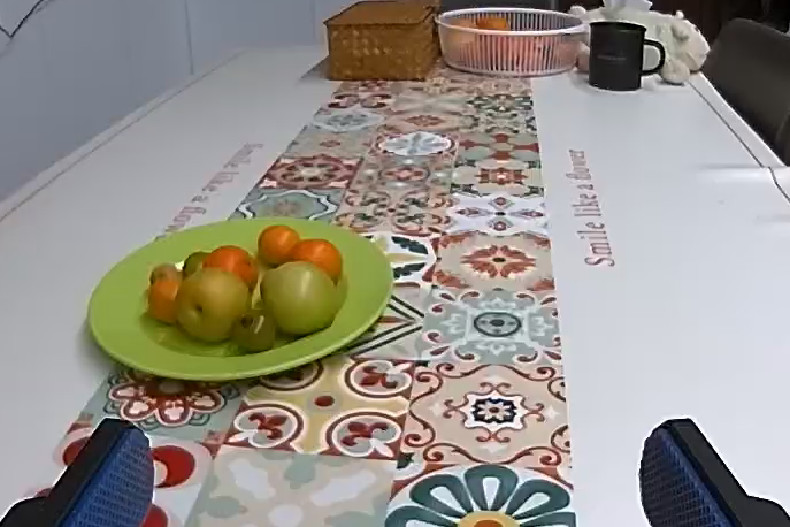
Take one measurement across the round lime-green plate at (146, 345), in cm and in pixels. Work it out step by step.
True size ≈ 21.7 cm
Edges: (91, 332), (389, 265)
Apparent size = √((389 − 91)² + (332 − 265)²) = 305 px
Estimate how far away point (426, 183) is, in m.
0.71
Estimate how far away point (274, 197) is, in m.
0.69
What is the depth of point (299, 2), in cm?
212.3
